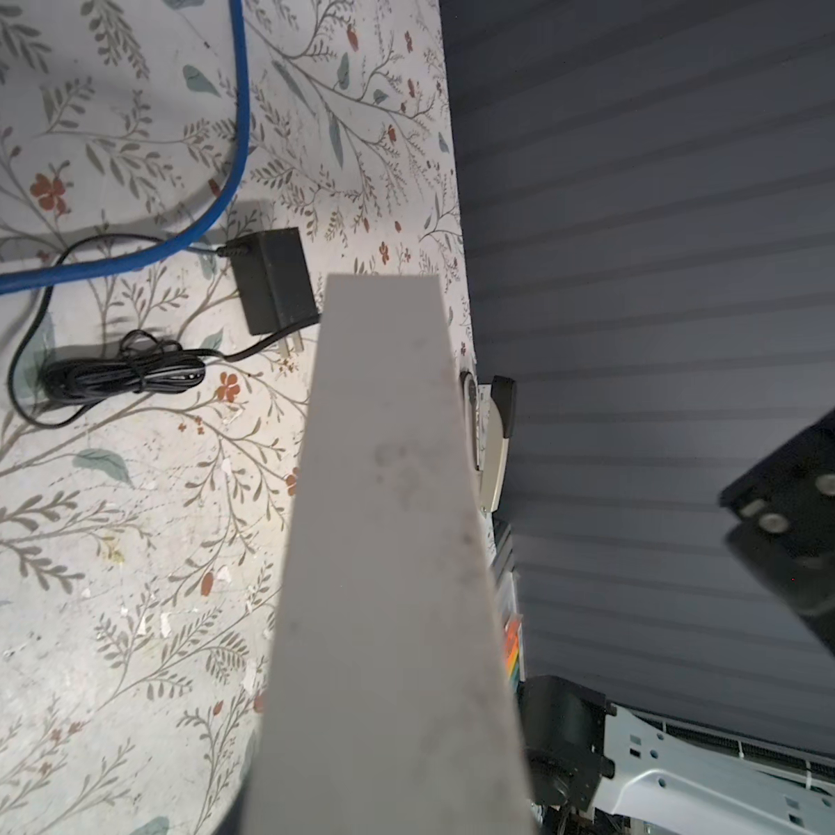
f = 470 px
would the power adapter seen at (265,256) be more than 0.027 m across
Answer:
Yes
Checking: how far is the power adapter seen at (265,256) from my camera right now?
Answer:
0.245 m
